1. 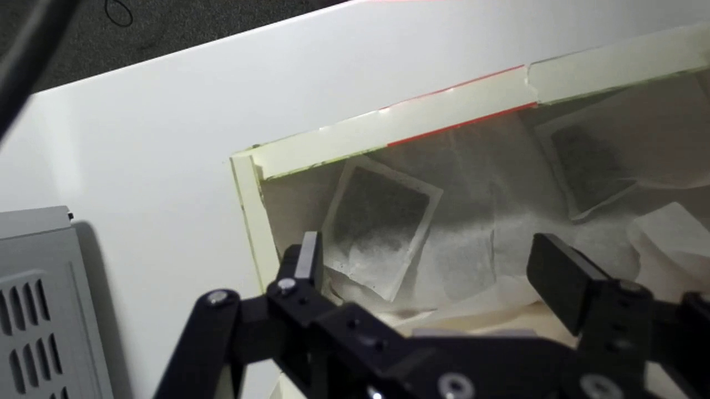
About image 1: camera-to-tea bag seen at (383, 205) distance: 245 mm
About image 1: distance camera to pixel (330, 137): 203 mm
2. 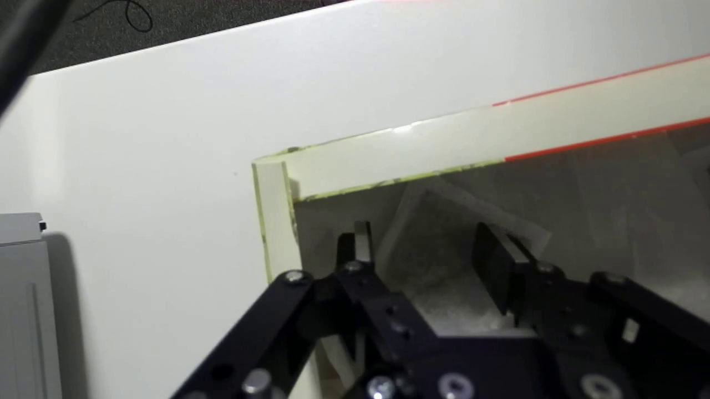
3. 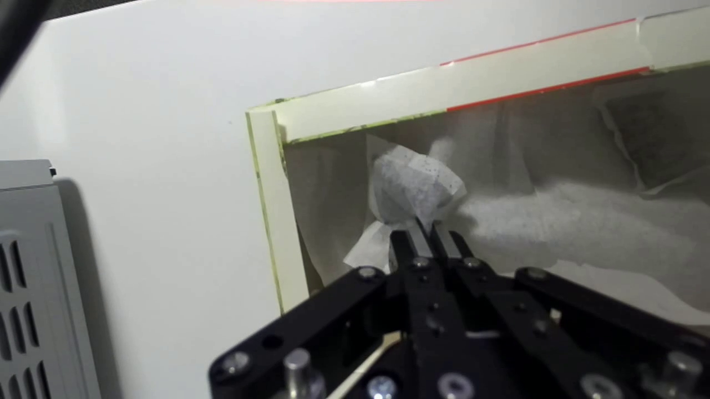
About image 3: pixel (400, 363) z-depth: 90 mm
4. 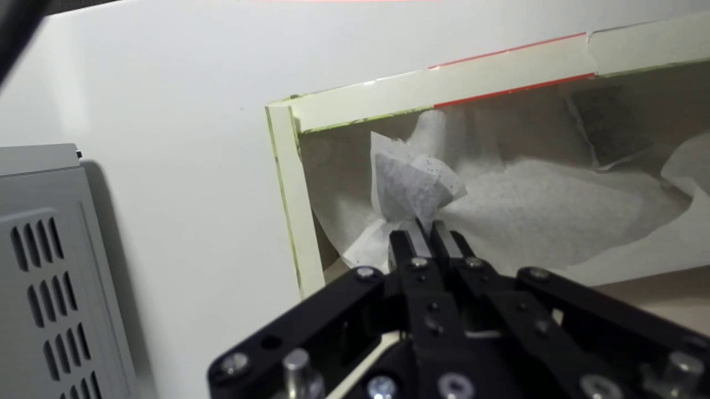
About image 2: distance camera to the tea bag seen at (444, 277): 175 mm
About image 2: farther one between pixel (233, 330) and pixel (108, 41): Pixel (108, 41)
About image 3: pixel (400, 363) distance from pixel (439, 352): 11 mm
